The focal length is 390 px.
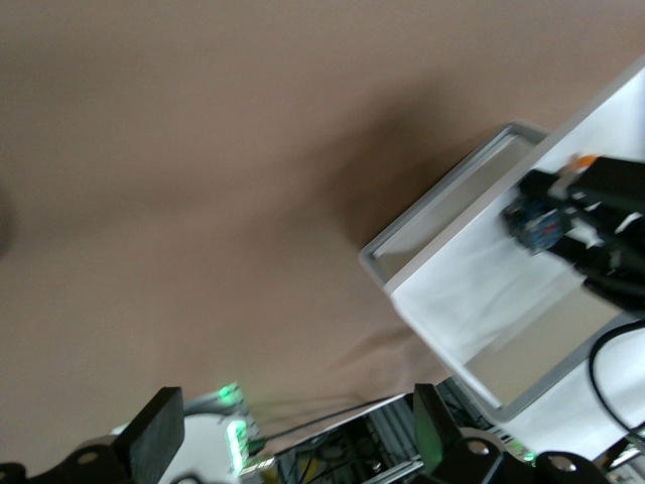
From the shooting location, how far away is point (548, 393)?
336mm

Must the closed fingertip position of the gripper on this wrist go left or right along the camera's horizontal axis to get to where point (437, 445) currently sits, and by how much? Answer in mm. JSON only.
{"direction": "right", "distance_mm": 44}

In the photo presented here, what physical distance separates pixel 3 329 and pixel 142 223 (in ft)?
0.647

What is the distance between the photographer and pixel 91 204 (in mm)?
390

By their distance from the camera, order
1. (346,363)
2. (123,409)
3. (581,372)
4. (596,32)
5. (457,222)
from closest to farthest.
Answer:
(457,222), (581,372), (596,32), (123,409), (346,363)

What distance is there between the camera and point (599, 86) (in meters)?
0.555

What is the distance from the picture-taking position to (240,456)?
67.4 cm

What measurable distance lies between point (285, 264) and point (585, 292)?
342 mm

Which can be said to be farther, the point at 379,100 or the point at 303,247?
the point at 303,247

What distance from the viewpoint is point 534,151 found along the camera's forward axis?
279 millimetres

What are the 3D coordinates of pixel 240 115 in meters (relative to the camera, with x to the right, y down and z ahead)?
(-0.087, -0.133, 0.396)

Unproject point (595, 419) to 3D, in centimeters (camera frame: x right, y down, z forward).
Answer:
(30.3, 19.5, 43.5)

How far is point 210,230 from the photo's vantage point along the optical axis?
17.99 inches

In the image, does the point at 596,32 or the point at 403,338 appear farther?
the point at 403,338

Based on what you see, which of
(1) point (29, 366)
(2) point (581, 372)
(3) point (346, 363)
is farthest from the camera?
(3) point (346, 363)

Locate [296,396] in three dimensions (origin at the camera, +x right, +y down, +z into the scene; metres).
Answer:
(-0.053, 0.274, 0.710)

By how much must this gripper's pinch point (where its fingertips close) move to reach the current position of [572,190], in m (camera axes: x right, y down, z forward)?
(0.168, -0.098, 0.083)

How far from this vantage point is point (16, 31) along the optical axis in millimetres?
300

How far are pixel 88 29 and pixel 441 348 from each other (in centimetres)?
40.4

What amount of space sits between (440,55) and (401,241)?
237mm

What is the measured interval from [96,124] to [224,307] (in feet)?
0.889

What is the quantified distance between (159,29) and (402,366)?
0.692 m

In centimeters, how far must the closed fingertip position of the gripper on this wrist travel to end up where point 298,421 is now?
66.2

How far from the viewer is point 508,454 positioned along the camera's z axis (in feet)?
0.342

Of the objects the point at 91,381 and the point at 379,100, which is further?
the point at 91,381

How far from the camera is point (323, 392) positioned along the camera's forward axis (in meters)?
0.735

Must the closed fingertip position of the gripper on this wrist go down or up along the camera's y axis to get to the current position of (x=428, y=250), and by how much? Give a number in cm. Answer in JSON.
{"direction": "up", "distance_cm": 5.9}
